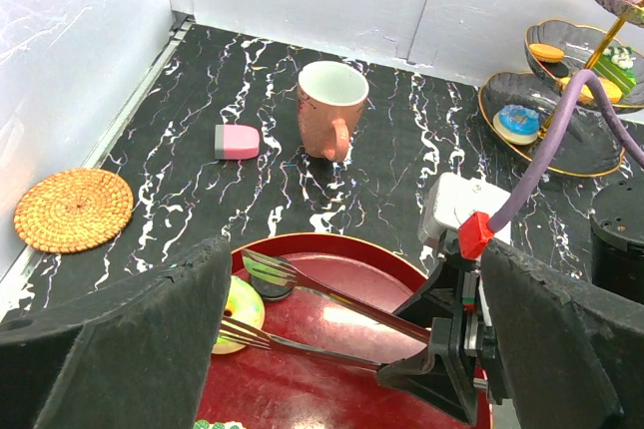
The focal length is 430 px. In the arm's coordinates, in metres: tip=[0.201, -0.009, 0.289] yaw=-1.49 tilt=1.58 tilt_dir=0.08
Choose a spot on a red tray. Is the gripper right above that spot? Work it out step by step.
Red tray: pixel (277, 391)
Where the gripper would land: (288, 428)
Error right in the image ≈ -0.013 m
Error up in the image ≈ 0.028 m
Image right, in the arm's axes = (cos(yaw), sin(yaw)) = (cos(-1.49), sin(-1.49)) = (0.081, -0.997)
Image up, in the arm's axes = (-sin(yaw), cos(yaw)) = (0.997, 0.081)
Move = error right × image right + error up × image up = -0.013 × (0.081, -0.997) + 0.028 × (0.997, 0.081) = (0.027, 0.015) m
Goal = tip + move = (0.201, -0.009) + (0.027, 0.015) = (0.228, 0.006) m
Length of the move = √(0.027² + 0.015²) = 0.031 m
Lined up (within 0.02 m)? 0.031 ≥ 0.02, so no
